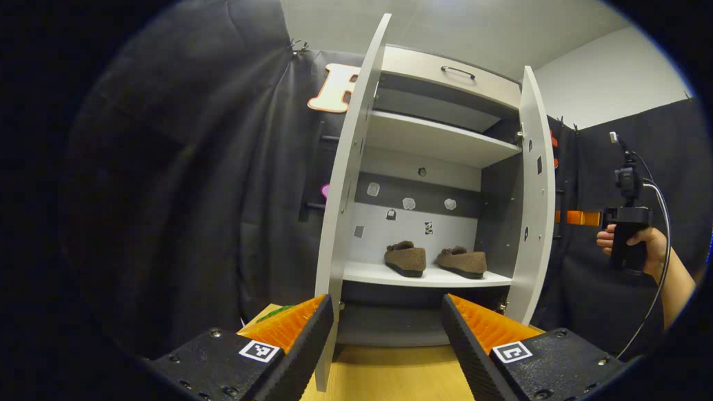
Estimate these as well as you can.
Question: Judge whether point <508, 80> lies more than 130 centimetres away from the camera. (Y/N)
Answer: N

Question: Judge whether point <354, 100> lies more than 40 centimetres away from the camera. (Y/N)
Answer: N

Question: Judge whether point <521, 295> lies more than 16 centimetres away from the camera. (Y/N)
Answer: Y

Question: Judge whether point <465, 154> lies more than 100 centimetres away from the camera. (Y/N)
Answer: N

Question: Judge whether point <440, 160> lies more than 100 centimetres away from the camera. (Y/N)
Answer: N

